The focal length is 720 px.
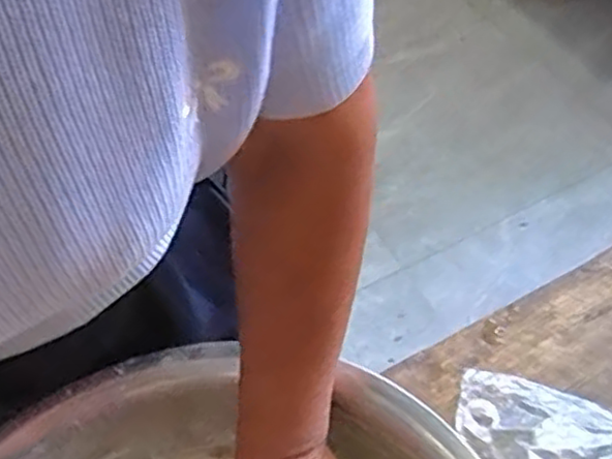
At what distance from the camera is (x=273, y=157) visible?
1.122 ft

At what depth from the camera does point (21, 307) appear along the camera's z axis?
0.861 feet

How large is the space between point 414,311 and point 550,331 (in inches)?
27.59

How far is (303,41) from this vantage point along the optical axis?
0.271m

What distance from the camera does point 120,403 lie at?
0.500 metres

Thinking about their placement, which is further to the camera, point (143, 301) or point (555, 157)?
point (555, 157)

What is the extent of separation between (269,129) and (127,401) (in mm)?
252

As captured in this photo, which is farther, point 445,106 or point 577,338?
point 445,106

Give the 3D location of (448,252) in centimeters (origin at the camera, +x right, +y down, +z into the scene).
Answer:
(27.9, 4.5, 137.3)

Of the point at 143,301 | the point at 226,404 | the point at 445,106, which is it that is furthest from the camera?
the point at 445,106

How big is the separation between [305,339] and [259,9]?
210 millimetres

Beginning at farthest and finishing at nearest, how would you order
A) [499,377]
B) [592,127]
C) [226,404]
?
[592,127] > [499,377] > [226,404]

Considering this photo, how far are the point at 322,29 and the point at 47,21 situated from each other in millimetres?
104

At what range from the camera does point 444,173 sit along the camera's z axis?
60.84 inches

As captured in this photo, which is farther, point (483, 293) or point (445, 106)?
point (445, 106)

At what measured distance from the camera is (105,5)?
0.208 metres

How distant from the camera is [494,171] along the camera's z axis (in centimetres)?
148.6

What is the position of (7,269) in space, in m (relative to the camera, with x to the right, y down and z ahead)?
(-0.096, 0.012, 0.249)

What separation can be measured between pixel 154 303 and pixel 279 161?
0.172 m

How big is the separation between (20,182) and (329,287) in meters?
0.183

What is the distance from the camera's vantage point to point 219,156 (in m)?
0.297

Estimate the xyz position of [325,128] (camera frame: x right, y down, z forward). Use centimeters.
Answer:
(1.0, -4.6, 32.6)

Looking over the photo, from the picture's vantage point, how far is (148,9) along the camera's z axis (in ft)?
0.702
